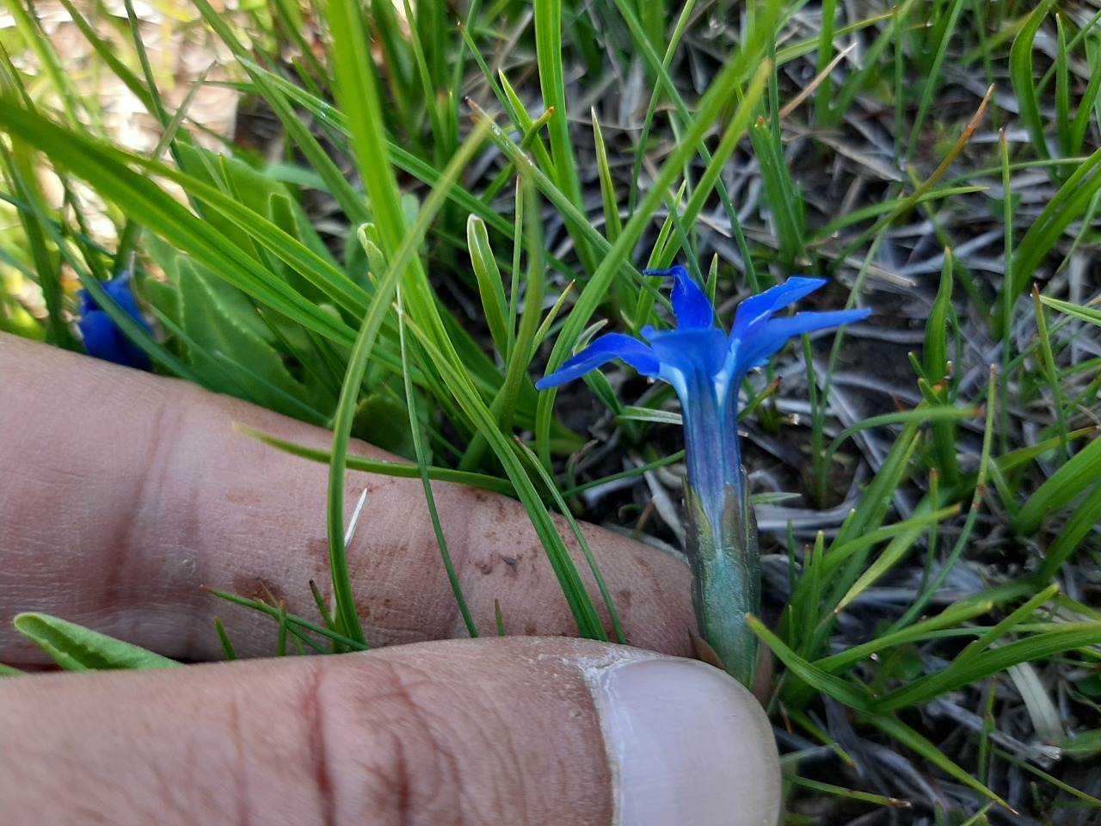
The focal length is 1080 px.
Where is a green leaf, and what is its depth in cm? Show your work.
Location: (85, 644)
Endpoints: (15, 625), (181, 664)
Size in the image = √((181 - 15)² + (664 - 625)²) = 171 px
True size ≈ 1.3 cm
Distance = focal length × true size / size in the image = 1080 × 1.3 / 171 = 8.2 cm
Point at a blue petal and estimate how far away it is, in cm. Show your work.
Location: (785, 331)
Endpoints: (738, 354), (869, 310)
Size in the image = √((869 - 738)² + (354 - 310)²) = 138 px
True size ≈ 1.1 cm
Distance = focal length × true size / size in the image = 1080 × 1.1 / 138 = 8.6 cm
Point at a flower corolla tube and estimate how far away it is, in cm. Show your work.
Location: (714, 435)
Endpoints: (680, 267), (736, 676)
Size in the image = √((736 - 680)² + (676 - 267)²) = 413 px
True size ≈ 3.4 cm
Distance = focal length × true size / size in the image = 1080 × 3.4 / 413 = 8.9 cm
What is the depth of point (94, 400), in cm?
11.9
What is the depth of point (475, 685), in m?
0.088
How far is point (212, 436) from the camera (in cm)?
12.1
